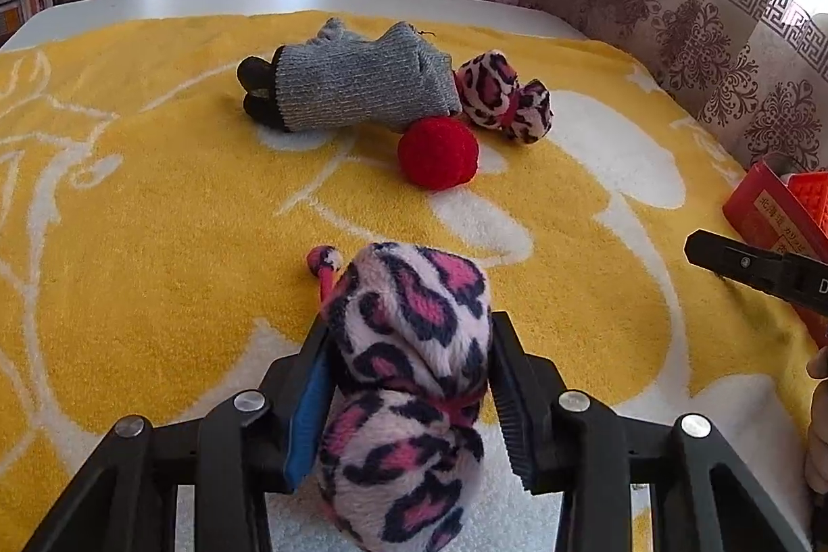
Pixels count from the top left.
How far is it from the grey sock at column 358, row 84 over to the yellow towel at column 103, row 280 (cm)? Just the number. 14.4
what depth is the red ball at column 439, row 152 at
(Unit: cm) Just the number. 19.6
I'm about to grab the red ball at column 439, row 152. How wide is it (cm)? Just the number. 4.1
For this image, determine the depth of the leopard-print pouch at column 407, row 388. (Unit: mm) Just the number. 92
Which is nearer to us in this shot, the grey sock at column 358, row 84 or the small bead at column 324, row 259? small bead
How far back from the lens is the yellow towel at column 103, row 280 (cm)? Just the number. 13.2
